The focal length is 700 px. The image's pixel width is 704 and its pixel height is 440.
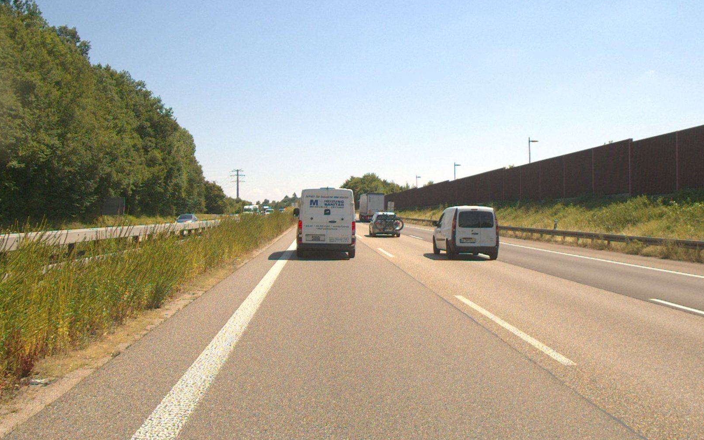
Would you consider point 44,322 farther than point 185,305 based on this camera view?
No

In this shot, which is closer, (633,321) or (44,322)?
(44,322)

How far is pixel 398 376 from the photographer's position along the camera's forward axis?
6641 mm

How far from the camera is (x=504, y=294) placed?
45.0 ft

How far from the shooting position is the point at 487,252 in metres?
24.1

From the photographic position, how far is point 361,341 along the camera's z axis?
846cm

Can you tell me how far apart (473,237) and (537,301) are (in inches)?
426

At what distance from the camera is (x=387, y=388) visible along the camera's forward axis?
623 cm

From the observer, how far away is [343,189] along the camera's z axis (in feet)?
73.2

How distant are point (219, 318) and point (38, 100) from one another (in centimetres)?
4973

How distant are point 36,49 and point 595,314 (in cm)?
5931

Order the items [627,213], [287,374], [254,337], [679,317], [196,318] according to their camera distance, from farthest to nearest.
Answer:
[627,213], [679,317], [196,318], [254,337], [287,374]

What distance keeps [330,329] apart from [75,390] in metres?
3.96

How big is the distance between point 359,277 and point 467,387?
34.1 feet

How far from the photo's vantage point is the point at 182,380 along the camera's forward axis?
6362 millimetres

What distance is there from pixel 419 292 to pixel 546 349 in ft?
18.4

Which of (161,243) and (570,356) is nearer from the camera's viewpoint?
(570,356)

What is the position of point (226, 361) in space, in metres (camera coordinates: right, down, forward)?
(-1.30, 1.39, 7.26)

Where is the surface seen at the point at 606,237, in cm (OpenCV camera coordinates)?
(1210, 82, 3379)

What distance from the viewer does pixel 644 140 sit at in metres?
45.5

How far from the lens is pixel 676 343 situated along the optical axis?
338 inches

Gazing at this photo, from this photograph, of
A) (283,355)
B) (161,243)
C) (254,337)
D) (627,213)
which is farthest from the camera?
(627,213)

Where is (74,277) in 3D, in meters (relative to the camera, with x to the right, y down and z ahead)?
(-3.29, 0.65, 8.29)
